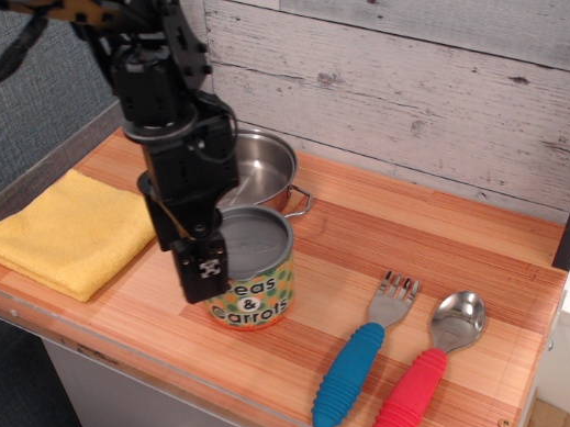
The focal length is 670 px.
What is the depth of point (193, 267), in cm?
36.9
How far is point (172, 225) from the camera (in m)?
0.43
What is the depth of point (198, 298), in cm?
39.7
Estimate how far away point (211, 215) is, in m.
0.36
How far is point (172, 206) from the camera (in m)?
0.37
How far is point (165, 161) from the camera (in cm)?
35.3
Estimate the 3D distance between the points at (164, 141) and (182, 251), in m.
0.06
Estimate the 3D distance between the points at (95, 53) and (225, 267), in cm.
13.1
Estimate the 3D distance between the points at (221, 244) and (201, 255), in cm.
1.4
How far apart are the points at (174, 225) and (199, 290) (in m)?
0.06
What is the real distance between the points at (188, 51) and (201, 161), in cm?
6.0
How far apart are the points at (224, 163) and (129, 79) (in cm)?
6.9
